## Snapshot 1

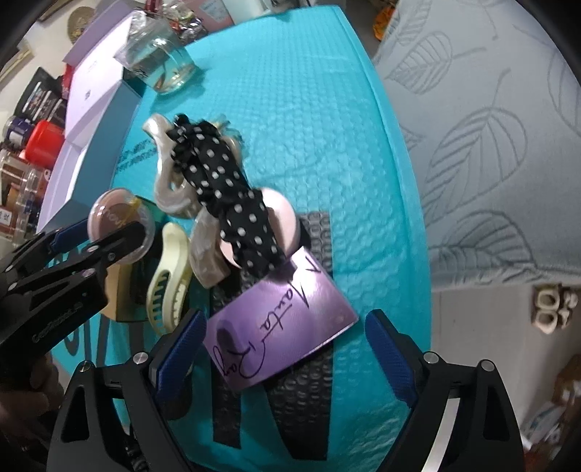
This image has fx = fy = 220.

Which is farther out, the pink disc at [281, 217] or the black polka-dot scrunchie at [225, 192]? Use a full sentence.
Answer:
Between the pink disc at [281, 217] and the black polka-dot scrunchie at [225, 192], the one lying at greater depth is the pink disc.
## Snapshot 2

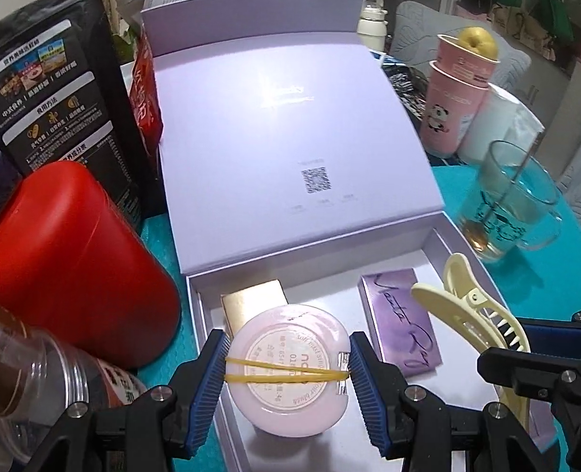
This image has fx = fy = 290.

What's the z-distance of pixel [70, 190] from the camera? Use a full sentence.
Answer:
Relative to the camera, pixel [70, 190] sits at a depth of 12.1 centimetres.
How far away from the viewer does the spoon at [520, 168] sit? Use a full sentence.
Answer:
The distance between the lens and the spoon at [520, 168] is 22.8 centimetres.
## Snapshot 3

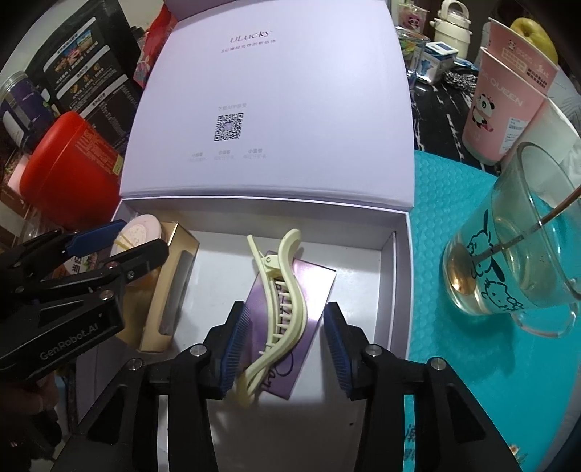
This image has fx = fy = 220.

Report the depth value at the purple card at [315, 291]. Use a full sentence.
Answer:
Seen from the camera, the purple card at [315, 291] lies at a depth of 13.8 centimetres.
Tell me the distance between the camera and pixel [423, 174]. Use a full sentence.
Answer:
The camera is separated from pixel [423, 174] by 16.6 centimetres.
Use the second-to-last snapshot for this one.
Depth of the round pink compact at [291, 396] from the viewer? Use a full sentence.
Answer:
The round pink compact at [291, 396] has a depth from the camera of 9.8 centimetres.
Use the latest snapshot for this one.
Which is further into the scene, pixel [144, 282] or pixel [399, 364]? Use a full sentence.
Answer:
Of pixel [144, 282] and pixel [399, 364], the one with the larger depth is pixel [144, 282].
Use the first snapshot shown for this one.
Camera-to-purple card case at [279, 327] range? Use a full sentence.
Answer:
From where the picture was taken, the purple card case at [279, 327] is about 11.5 centimetres away.
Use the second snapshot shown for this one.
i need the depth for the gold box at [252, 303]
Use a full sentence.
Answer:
The camera depth at the gold box at [252, 303] is 18.6 centimetres.
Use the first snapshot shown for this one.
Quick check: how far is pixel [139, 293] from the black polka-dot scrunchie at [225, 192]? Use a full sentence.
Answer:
The Euclidean distance from pixel [139, 293] to the black polka-dot scrunchie at [225, 192] measures 11.5 centimetres.
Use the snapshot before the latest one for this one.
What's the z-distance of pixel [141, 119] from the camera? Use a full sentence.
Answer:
The camera depth at pixel [141, 119] is 22.7 centimetres.
